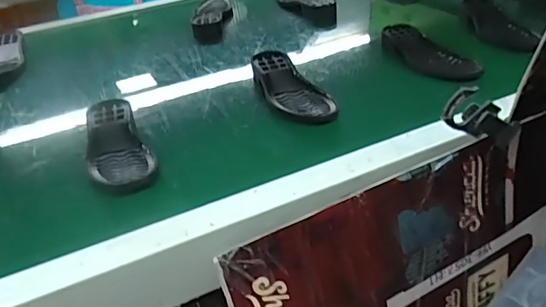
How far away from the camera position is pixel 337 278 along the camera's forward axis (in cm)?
52.6

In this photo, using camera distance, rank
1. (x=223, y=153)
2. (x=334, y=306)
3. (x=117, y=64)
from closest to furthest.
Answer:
(x=334, y=306) < (x=223, y=153) < (x=117, y=64)

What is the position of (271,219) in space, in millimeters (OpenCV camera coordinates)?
(-1, 66, 491)

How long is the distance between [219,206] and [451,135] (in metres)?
0.272

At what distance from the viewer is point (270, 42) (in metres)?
0.890

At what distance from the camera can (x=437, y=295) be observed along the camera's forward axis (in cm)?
62.0

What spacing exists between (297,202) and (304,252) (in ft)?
0.169

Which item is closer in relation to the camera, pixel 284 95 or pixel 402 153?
pixel 402 153

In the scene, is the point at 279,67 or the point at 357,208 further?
the point at 279,67

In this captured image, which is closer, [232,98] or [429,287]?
[429,287]

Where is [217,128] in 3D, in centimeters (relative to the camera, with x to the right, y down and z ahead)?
(-7.4, -3.3, 64.6)

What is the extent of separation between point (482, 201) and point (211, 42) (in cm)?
59.2

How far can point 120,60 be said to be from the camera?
0.867 metres

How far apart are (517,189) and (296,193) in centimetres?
30.5

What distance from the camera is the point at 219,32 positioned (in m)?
0.962

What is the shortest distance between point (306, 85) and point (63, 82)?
422mm

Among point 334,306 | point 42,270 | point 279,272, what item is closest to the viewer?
point 42,270

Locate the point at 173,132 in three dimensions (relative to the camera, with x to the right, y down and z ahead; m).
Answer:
(-0.132, -0.028, 0.645)

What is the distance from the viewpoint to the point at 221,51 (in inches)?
34.66

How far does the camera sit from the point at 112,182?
54.5 centimetres

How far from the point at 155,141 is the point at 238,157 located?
0.114m

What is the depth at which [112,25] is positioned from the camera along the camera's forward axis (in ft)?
3.431

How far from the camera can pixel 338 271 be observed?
524 mm
